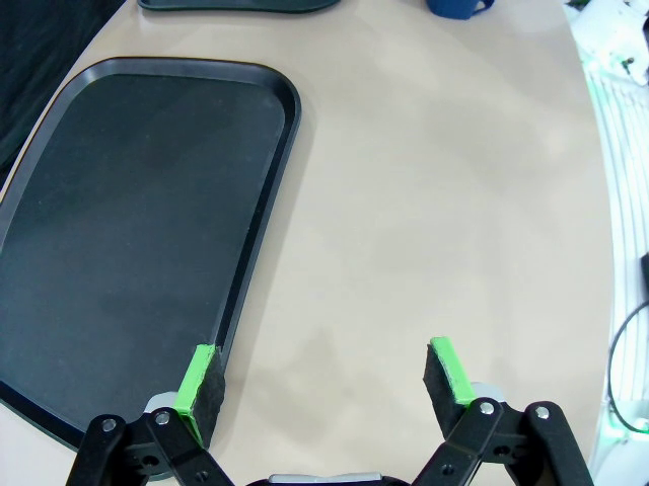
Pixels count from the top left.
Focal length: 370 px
### Is point column 625, row 384 less than 69cm out from the lens? Return a boolean.
True

### For this photo, is point column 152, row 454 or point column 378, row 249 closer to the camera?
Point column 152, row 454

### what depth is point column 421, row 15 at
A rough figure will do.
34cm

